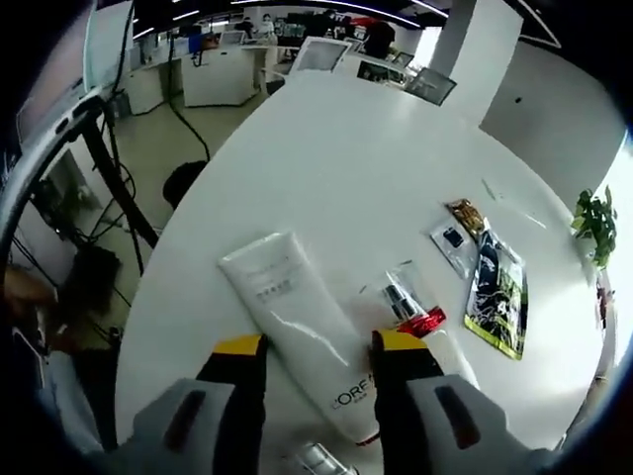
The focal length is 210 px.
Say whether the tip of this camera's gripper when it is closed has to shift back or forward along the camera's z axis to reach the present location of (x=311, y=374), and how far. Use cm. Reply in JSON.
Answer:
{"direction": "back", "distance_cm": 2.2}

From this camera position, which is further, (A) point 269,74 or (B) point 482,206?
(A) point 269,74

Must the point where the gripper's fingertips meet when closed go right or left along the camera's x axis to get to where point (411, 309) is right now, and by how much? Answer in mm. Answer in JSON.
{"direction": "right", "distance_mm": 59}

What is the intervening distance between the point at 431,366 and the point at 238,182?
0.214 m

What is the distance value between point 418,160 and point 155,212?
142.9cm

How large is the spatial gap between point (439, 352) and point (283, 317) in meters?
0.101

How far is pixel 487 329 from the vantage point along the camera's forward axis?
139mm

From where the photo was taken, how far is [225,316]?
0.125 meters

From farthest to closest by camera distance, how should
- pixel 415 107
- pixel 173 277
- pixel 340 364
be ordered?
1. pixel 415 107
2. pixel 173 277
3. pixel 340 364

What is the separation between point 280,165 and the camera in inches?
8.71

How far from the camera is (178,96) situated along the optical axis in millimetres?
2133

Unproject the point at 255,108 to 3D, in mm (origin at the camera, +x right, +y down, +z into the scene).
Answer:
(-729, -1448, 1939)

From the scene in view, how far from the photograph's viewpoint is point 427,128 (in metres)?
0.395

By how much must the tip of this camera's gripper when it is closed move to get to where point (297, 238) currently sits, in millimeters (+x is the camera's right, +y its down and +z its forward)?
(-17, -49, 46)

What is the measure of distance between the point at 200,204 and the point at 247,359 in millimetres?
155

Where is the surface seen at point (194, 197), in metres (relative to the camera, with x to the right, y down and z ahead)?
(-0.126, -0.040, 0.179)

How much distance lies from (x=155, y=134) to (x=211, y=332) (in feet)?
8.360

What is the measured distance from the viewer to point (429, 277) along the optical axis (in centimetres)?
16.6

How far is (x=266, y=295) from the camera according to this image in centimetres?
13.5

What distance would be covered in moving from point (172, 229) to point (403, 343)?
7.71 inches

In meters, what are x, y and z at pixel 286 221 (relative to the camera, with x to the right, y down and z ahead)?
(-0.030, -0.014, 0.178)

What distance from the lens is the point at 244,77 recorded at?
5.404 feet

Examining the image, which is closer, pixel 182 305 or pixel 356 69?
pixel 182 305

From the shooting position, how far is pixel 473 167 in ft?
1.078

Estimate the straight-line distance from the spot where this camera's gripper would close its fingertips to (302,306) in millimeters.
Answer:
12

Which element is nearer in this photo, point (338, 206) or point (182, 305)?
point (182, 305)

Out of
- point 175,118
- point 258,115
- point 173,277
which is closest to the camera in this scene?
point 173,277
